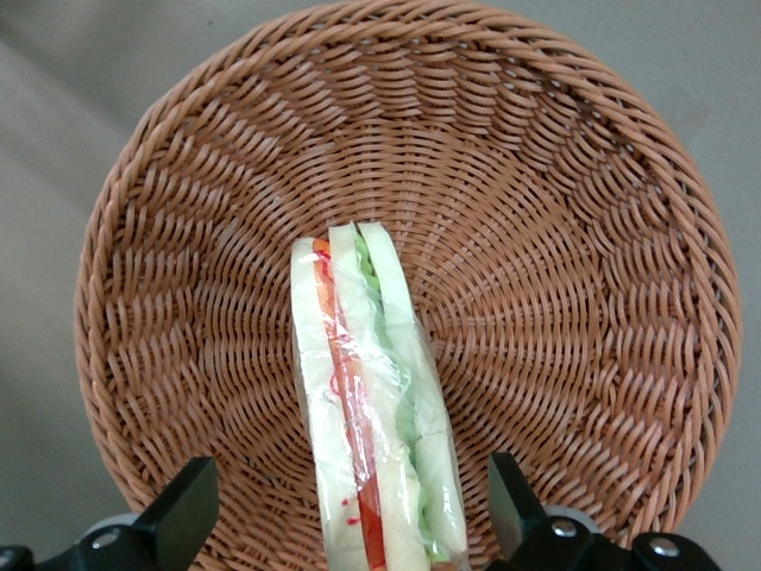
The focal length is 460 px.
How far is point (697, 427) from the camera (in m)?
0.191
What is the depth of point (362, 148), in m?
0.233
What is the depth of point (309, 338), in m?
0.188
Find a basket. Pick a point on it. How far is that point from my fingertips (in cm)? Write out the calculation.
Where the fingertips would meet: pixel (349, 440), depth: about 16.3 cm
Basket: pixel (551, 217), depth: about 23.1 cm
Forward = object depth - fingertip depth = 23.1 - 16.3 = 6.8 cm
Right of the fingertips: about 9.6 cm
Down from the fingertips: about -9.0 cm
Total distance = sqrt(forward^2 + right^2 + down^2) = sqrt(6.8^2 + 9.6^2 + (-9.0)^2) = 14.8 cm
